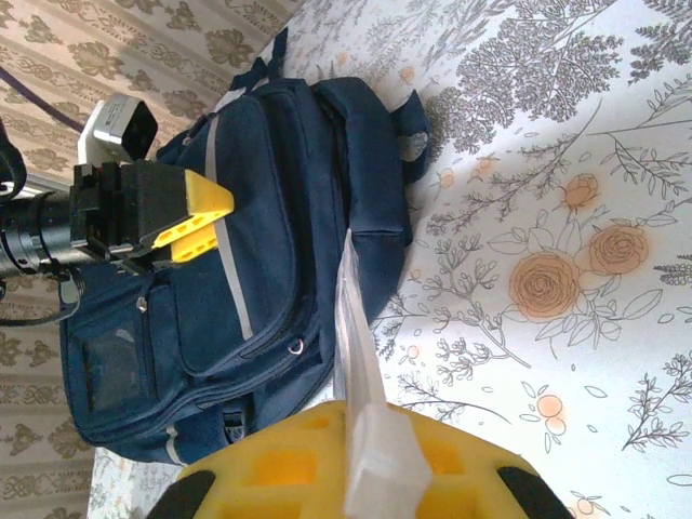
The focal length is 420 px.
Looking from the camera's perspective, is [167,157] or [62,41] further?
[62,41]

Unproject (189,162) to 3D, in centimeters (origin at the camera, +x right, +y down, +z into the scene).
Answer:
(-15.5, -9.3, 40.8)

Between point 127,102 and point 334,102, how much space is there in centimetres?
16.3

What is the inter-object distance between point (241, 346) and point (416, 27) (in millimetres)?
305

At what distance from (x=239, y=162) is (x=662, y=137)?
279mm

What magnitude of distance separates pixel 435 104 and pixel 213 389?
0.295 meters

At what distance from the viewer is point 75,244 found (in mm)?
268

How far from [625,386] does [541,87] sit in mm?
184

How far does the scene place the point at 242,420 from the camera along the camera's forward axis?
35.1 centimetres

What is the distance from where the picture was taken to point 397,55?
0.376 meters

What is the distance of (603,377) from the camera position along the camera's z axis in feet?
0.675

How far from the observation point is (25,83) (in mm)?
642

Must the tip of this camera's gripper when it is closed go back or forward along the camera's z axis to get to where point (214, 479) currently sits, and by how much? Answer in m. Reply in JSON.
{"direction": "back", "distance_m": 0.032}

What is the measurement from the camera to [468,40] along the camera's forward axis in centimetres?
32.0

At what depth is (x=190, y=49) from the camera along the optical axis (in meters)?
0.617

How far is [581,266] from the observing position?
0.226 m

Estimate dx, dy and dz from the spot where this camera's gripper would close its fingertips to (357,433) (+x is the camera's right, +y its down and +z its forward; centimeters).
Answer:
(0.0, -0.5, -1.9)

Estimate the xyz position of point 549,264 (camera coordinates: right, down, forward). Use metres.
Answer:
(0.114, 0.003, 0.238)

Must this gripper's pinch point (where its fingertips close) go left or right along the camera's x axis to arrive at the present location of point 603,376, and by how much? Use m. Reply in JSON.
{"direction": "right", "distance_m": 0.124}

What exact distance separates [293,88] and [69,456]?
0.756 meters

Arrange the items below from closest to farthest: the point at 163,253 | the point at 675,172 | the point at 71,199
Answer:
the point at 675,172
the point at 71,199
the point at 163,253

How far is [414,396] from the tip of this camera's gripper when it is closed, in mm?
201

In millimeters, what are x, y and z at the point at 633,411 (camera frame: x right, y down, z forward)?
(132, 71, 195)

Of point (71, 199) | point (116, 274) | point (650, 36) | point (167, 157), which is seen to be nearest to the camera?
point (650, 36)

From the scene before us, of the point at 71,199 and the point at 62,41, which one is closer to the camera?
the point at 71,199

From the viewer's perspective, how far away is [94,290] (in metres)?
0.446

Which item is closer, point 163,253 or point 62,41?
point 163,253
